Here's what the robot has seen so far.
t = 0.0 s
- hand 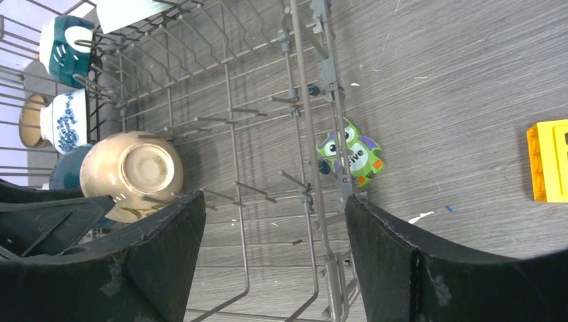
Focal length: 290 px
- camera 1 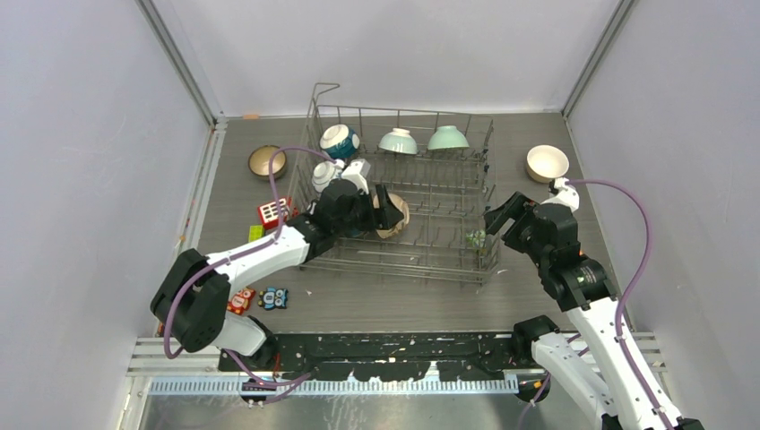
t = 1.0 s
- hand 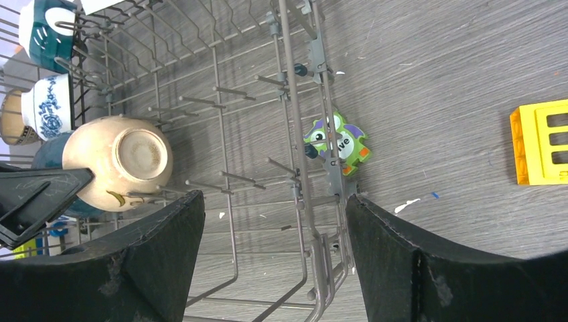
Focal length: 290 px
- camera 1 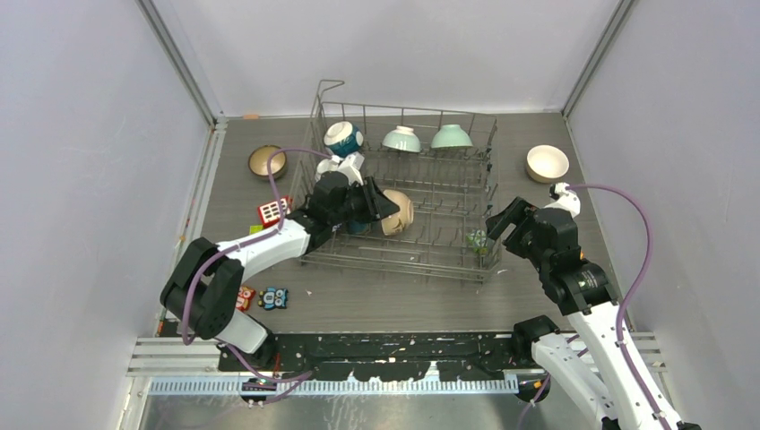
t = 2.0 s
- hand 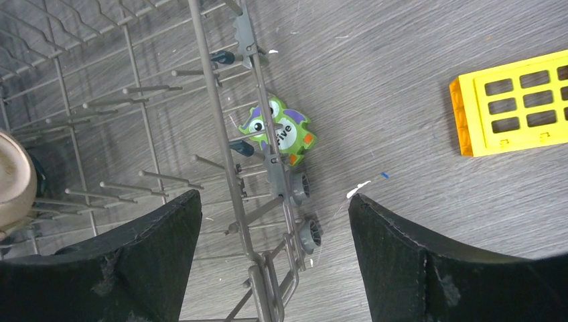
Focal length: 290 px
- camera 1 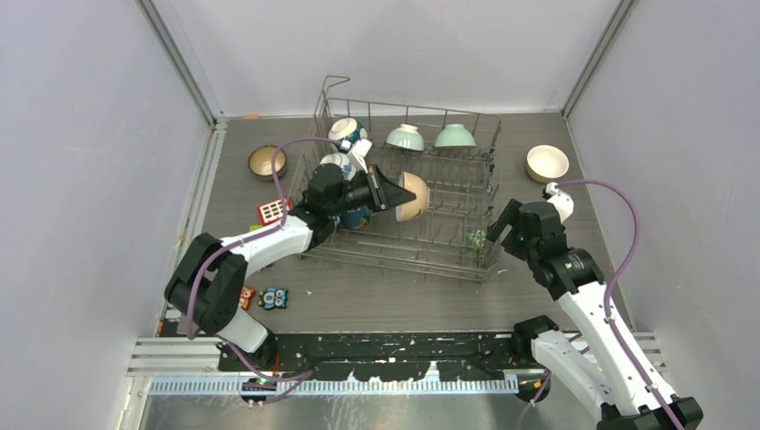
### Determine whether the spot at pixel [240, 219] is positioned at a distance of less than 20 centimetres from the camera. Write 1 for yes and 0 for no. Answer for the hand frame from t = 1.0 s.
0

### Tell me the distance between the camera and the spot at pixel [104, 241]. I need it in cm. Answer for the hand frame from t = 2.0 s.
8.3 centimetres

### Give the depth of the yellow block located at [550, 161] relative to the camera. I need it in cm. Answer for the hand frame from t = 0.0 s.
22.3 centimetres

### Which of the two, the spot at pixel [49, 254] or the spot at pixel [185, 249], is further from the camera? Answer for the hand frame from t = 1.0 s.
the spot at pixel [49, 254]

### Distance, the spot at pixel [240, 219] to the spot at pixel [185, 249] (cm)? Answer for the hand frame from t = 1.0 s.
26.7 centimetres

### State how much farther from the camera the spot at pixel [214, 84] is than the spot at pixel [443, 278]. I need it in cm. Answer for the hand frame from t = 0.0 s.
37.3 centimetres

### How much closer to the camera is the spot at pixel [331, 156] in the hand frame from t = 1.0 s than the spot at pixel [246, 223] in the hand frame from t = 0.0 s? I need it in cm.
13.6 centimetres

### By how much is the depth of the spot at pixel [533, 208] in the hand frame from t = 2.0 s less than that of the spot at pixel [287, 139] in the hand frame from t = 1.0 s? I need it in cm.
12.2 centimetres

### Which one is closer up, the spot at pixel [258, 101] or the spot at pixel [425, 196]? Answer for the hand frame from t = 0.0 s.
the spot at pixel [425, 196]

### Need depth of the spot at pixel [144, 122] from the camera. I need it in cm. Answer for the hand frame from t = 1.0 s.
35.4 centimetres

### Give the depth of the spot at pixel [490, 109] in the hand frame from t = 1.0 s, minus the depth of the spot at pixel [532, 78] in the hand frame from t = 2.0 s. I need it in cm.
6.1 centimetres

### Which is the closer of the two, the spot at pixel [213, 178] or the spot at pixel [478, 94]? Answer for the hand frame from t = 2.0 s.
the spot at pixel [478, 94]

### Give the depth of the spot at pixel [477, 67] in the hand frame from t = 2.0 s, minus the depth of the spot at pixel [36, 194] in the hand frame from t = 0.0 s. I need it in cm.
-7.0 centimetres

